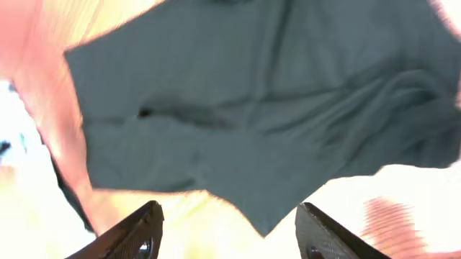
how far is the black garment at (255, 98) off the gripper centerline, left or right?
right: 1.3 in

Tell me the distance from the viewpoint to the black garment at (255, 98).
12.2 in

